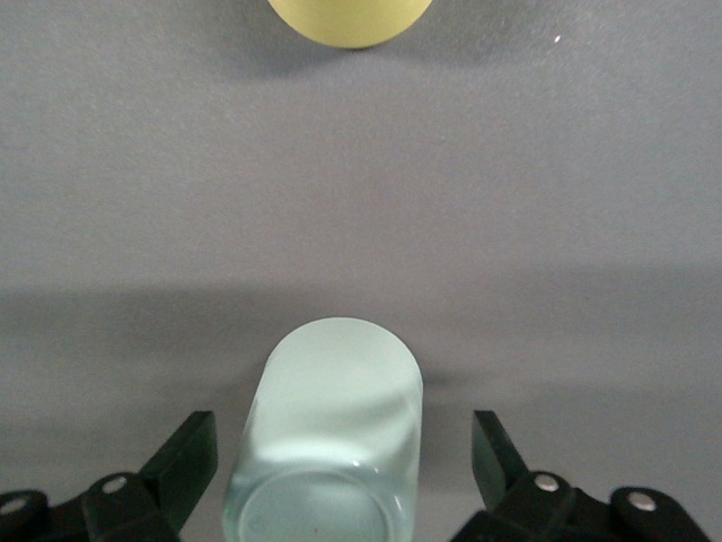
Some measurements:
Determine the additional camera distance of the surface at 315,84 over the pale green cup at pixel 327,440.
Answer: Something like 0.058 meters.
I'd like the distance from the camera to the surface at 244,378.
Answer: I'd estimate 0.207 meters.
Find the distance between the surface at 281,365 and the camera.
Answer: It's 0.176 meters away.
dist the surface at 628,503 to the pale green cup at pixel 327,440?
Answer: The distance is about 0.073 meters.
i need the depth for the surface at 170,93
Answer: The depth is 0.180 meters.
Give the depth of the surface at 336,87 relative to the camera.
Answer: Looks like 0.179 meters.
Let me check the distance from the surface at 281,365 to the surface at 315,84.
Answer: That's roughly 0.115 meters.
Could you tell me how far apart the surface at 244,378 and the surface at 170,93 really are?
Answer: 0.130 meters
